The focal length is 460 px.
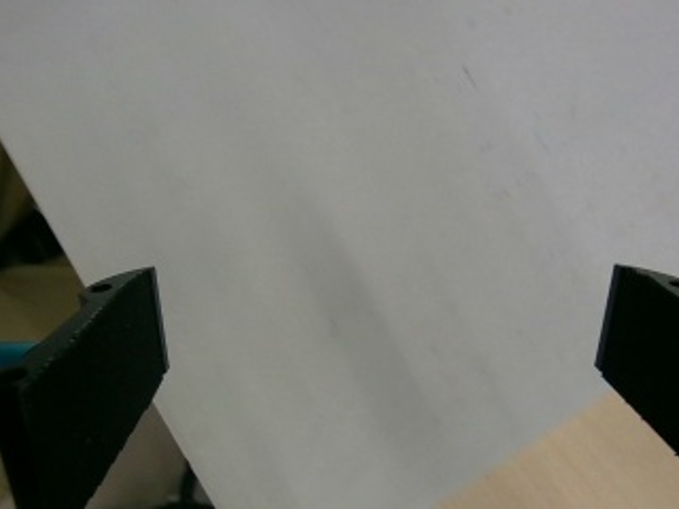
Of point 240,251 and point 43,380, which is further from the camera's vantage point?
point 240,251

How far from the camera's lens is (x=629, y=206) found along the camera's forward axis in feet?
0.842

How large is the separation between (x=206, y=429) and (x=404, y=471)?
105mm

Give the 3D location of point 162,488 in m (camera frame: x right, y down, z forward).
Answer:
(-0.303, 0.401, 0.778)

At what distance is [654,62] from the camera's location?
263mm

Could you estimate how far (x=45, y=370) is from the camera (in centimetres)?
6.1

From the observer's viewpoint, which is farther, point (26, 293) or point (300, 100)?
point (26, 293)

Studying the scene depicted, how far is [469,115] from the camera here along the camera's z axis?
0.843 ft

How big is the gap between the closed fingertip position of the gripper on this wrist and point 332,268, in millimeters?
136

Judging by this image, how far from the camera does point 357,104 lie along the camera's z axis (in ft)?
0.837

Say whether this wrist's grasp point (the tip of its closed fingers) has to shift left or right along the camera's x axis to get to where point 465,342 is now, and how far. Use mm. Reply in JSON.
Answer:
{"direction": "right", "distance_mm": 61}

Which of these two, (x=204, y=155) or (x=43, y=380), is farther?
(x=204, y=155)

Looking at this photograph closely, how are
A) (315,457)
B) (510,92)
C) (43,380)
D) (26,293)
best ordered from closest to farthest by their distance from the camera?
(43,380)
(315,457)
(510,92)
(26,293)

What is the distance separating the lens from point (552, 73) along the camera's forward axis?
0.854 ft

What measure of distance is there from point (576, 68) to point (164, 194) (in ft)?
0.786

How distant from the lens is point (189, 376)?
0.787ft

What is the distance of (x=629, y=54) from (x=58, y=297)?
428 millimetres

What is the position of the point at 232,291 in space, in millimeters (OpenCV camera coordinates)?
(-57, 20, 245)

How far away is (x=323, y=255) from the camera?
248mm

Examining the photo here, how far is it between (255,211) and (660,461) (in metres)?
0.255

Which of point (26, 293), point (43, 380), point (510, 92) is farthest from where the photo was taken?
point (26, 293)

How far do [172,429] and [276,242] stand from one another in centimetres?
11.1

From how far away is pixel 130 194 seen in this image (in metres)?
0.247

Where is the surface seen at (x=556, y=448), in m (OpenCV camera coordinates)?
(0.115, 0.103, 0.245)

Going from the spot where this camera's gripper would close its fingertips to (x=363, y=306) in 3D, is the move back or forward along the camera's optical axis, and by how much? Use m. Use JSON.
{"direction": "forward", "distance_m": 0.134}

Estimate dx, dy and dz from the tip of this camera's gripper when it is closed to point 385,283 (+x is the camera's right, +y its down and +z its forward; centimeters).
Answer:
(1.8, 0.9, 13.5)

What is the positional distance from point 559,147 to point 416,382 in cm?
15.2
